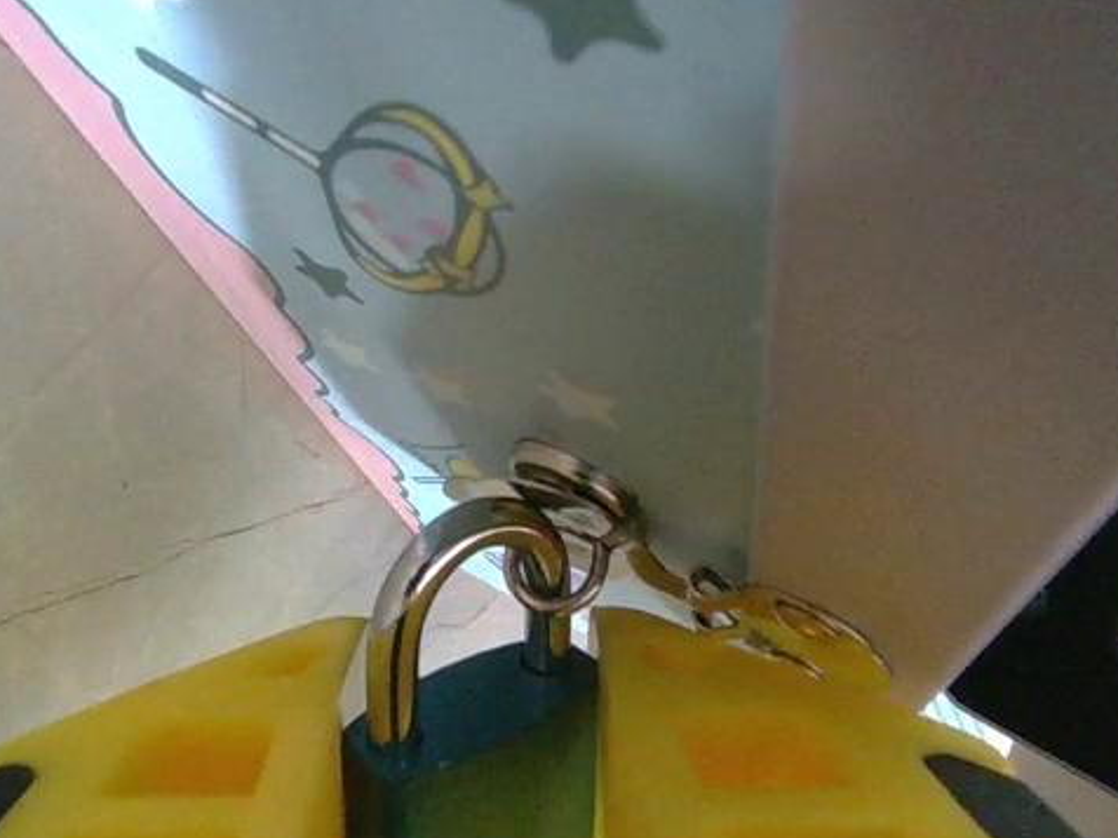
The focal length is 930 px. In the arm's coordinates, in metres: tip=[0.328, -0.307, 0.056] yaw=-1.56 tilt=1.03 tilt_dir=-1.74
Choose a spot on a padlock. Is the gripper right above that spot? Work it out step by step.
Padlock: at (468, 766)
Spot straight below the gripper: (209, 524)
Gap right in the picture ≈ -0.013 m (as if seen from straight overhead; perspective puts the point's pixel right of the landing spot)
Gap up in the picture ≈ 0.009 m (as if seen from straight overhead; perspective puts the point's pixel below the landing spot)
Picture right, in the arm's axes = (cos(yaw), sin(yaw)) = (cos(-1.56), sin(-1.56)) = (0.011, -1.000)
Picture up, in the arm's axes = (-sin(yaw), cos(yaw)) = (1.000, 0.011)
Move = gap right × picture right + gap up × picture up = -0.013 × (0.011, -1.000) + 0.009 × (1.000, 0.011) = (0.009, 0.013) m
New position = tip + move = (0.328, -0.307) + (0.009, 0.013) = (0.337, -0.294) m
Length of the move = √(0.009² + 0.013²) = 0.016 m
Lined up (within 0.02 m)? 0.016 < 0.02, so yes
